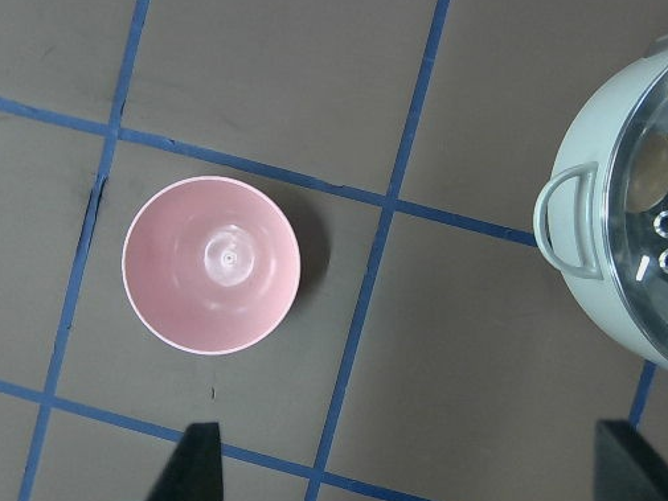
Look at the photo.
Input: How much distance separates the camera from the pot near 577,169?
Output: The depth is 38.3 cm.
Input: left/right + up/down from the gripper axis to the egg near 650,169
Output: Shift 19.0 cm right and 6.2 cm up.
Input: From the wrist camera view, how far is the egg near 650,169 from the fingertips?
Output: About 33.4 cm from the egg near 650,169.
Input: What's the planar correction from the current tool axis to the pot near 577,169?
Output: Move 12.5 cm right and 6.3 cm up.
